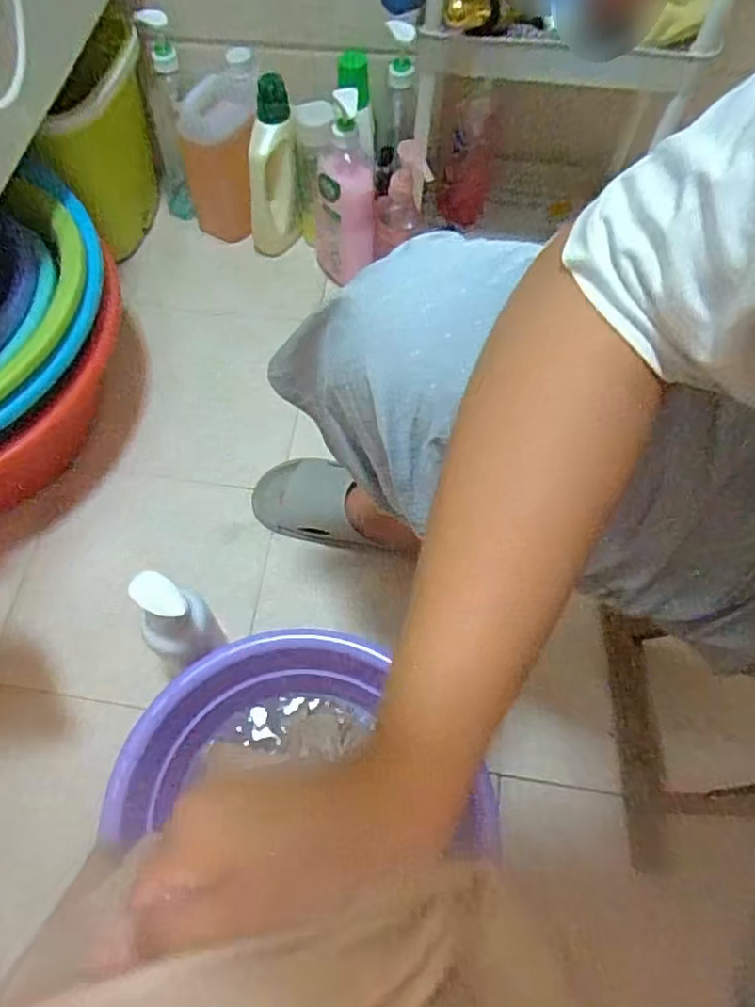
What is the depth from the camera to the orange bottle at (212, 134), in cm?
103.0
